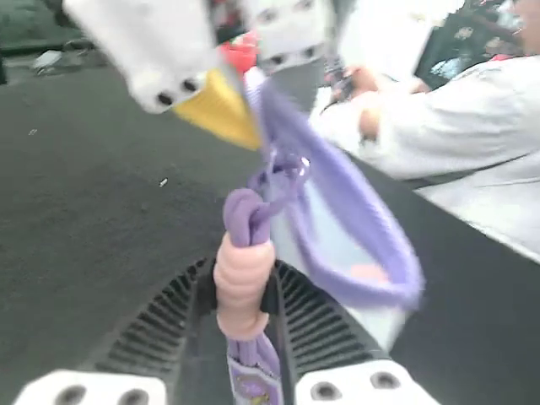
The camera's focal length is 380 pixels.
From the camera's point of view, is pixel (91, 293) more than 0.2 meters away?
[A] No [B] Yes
B
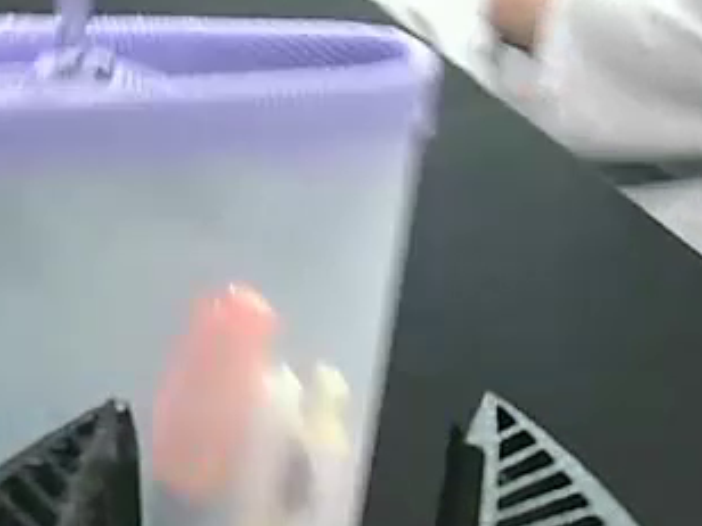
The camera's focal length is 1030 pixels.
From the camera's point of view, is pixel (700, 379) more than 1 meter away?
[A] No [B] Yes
A
